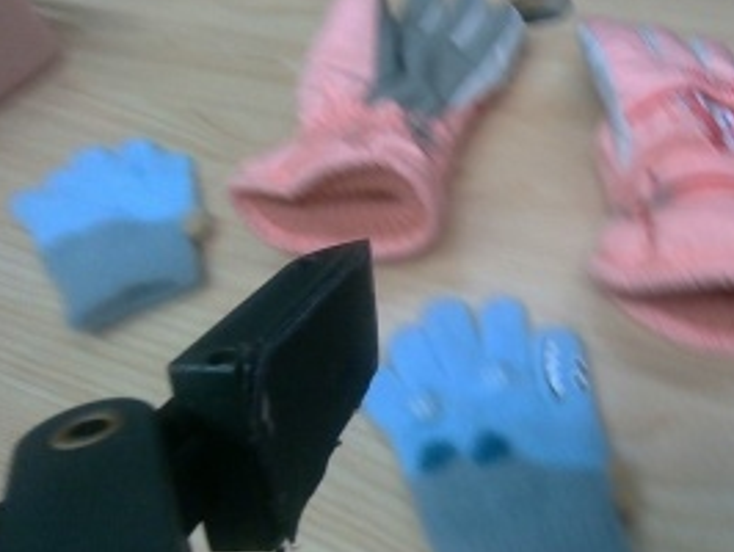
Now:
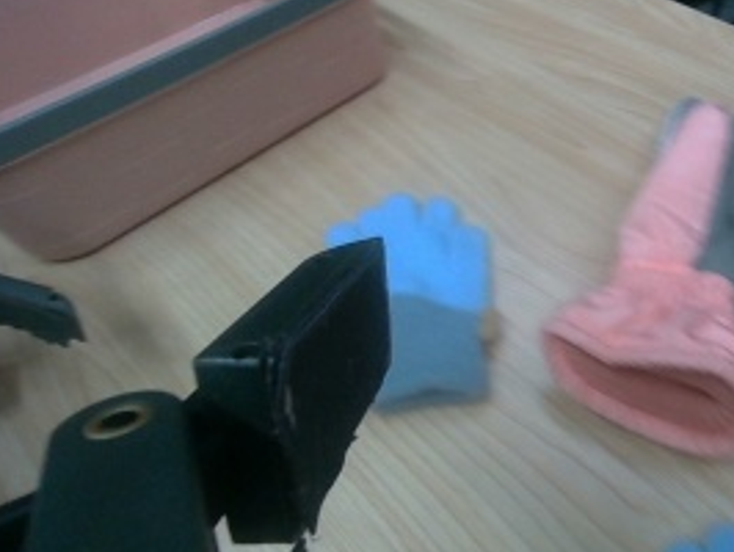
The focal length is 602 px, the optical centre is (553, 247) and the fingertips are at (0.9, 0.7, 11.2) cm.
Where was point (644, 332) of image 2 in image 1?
[313, 157]
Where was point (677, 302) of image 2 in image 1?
[347, 130]
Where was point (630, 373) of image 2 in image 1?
[315, 202]
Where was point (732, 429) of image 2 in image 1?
[418, 216]
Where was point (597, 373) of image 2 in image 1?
[291, 217]
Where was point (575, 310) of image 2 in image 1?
[252, 166]
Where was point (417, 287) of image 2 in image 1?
[116, 214]
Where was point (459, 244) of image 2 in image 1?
[159, 171]
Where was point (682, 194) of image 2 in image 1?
[346, 49]
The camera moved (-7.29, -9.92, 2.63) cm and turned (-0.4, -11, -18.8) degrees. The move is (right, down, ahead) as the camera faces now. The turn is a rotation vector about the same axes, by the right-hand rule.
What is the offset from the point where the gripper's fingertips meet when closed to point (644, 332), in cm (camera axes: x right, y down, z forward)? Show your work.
Match in image 1: (313, 157)
Lens distortion: small
Corrected for the turn = (313, 157) rotated by (0.4, 11, 18.8) degrees = (476, 106)
Parallax in y = 106 - 332 = -226 px
Pixels from centre = 106 - 247 = -141 px
Depth = (focal length * move down - pixels from centre * move ahead) / parallax = (602 * (-9.92) - (-141) * 2.63) / (-226) = (-5971.84 - (-370.83)) / (-226) = -5601.01 / (-226) = 24.8 cm
Right of the camera = (x - centre x) * depth / focal length = (644 - 553) * 24.8 / 602 = 3.7 cm
Down from the camera = (y - centre y) * depth / focal length = (332 - 247) * 24.8 / 602 = 3.5 cm
Offset = (right, down, depth) - fingertips = (3.7, 3.5, 24.8) - (0.9, 0.7, 11.2) = (2.8, 2.8, 13.6) cm
Would closing now pinch that exact spot? no
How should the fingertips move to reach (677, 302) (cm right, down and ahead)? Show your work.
Match in image 1: (347, 130)
Lens distortion: small
Corrected for the turn = (347, 130) rotated by (0.4, 11, 18.8) degrees = (514, 91)
Parallax in y = 91 - 302 = -211 px
Pixels from centre = 91 - 247 = -156 px
Depth = (focal length * move down - pixels from centre * move ahead) / parallax = (602 * (-9.92) - (-156) * 2.63) / (-211) = (-5971.84 - (-410.28)) / (-211) = -5561.56 / (-211) = 26.4 cm
Right of the camera = (x - centre x) * depth / focal length = (677 - 553) * 26.4 / 602 = 5.4 cm
Down from the camera = (y - centre y) * depth / focal length = (302 - 247) * 26.4 / 602 = 2.4 cm
Offset = (right, down, depth) - fingertips = (5.4, 2.4, 26.4) - (0.9, 0.7, 11.2) = (4.5, 1.7, 15.2) cm
Would closing now pinch that exact spot? no
